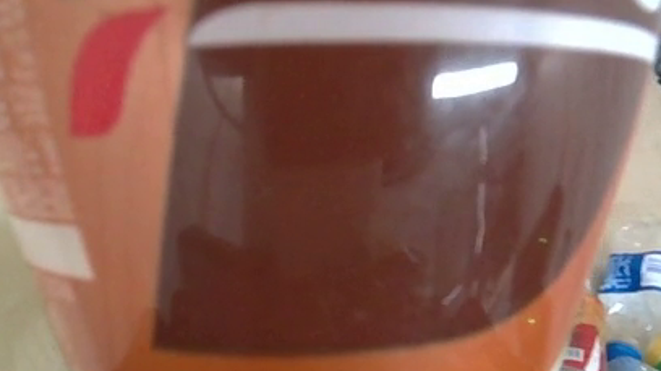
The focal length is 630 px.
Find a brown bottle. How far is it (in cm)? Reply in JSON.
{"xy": [303, 62], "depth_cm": 4.2}
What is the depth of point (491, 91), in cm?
4.5
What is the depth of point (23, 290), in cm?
41.8
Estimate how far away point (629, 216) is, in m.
0.665
